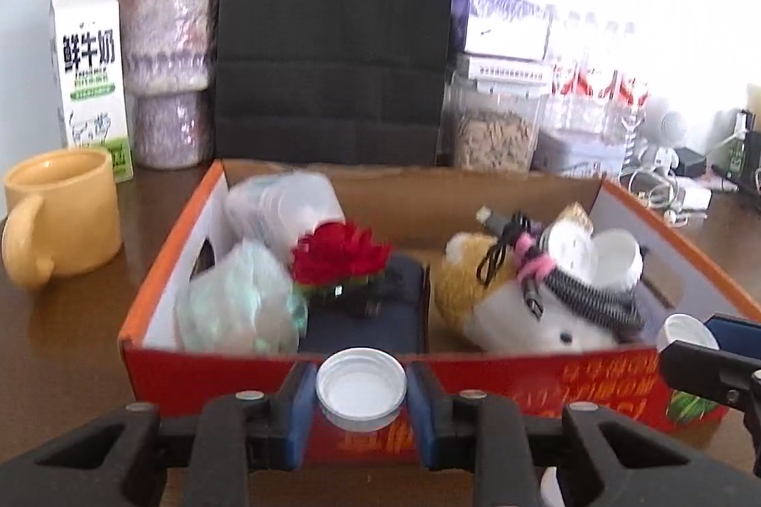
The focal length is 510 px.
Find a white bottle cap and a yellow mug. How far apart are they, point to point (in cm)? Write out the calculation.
White bottle cap: at (362, 403), depth ≈ 12.5 cm
Yellow mug: at (60, 215), depth ≈ 31.9 cm
Offset in the image plane ≈ 22.6 cm
Depth offset = 31.9 − 12.5 = 19.4 cm
Straight-line distance = √(offset in the image plane² + depth offset²) = √(22.6² + 19.4²) = 29.8 cm
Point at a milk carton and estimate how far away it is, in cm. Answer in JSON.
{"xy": [90, 68], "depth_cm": 44.8}
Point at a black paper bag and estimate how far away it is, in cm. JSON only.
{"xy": [336, 26], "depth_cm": 50.3}
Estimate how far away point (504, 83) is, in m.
0.513
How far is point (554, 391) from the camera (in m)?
0.201
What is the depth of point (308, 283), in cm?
26.3
